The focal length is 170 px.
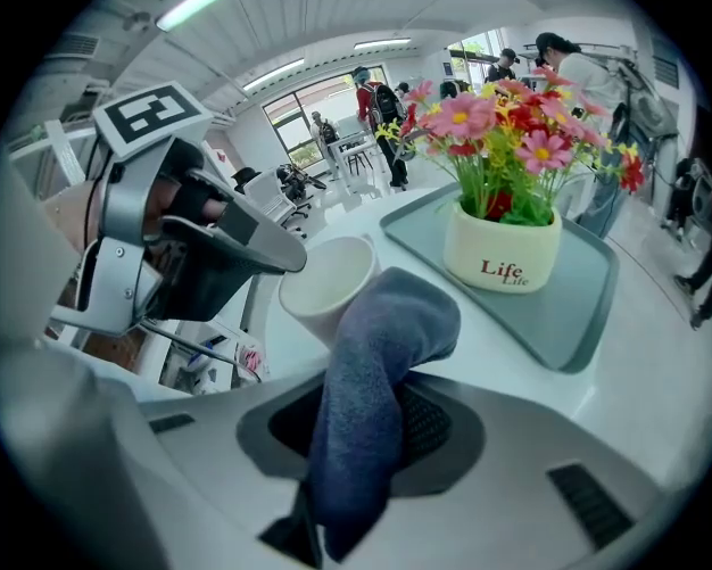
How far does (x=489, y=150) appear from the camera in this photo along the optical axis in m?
0.074

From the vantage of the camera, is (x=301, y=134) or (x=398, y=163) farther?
(x=301, y=134)

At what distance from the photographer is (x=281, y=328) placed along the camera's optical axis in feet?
0.749

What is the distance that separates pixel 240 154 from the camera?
3110 mm

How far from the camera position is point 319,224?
6.700ft

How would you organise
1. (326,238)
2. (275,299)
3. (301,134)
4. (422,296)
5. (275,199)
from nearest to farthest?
(422,296) → (275,299) → (326,238) → (275,199) → (301,134)

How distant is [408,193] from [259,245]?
0.374 meters

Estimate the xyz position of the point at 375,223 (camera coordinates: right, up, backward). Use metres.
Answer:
(0.039, 0.121, -0.326)

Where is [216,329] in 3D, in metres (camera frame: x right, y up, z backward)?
(-0.878, -0.281, -0.896)

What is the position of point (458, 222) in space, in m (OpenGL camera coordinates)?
(0.095, 0.058, -0.140)

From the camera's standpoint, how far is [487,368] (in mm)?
118

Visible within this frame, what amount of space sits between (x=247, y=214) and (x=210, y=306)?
0.251 ft

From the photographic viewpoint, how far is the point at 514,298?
13.9cm

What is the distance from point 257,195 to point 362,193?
142.1 centimetres

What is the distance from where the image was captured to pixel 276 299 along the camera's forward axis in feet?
0.892

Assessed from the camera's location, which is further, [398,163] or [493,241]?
[398,163]

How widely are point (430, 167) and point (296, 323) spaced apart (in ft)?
9.238

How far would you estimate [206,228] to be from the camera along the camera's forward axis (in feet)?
0.255

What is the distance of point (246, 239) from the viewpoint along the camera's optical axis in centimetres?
9.6

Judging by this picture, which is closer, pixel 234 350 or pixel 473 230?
pixel 473 230

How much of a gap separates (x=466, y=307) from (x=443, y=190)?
0.907 feet

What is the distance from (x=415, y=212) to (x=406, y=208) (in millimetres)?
19

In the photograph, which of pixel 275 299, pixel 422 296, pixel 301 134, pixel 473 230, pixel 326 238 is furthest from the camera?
pixel 301 134
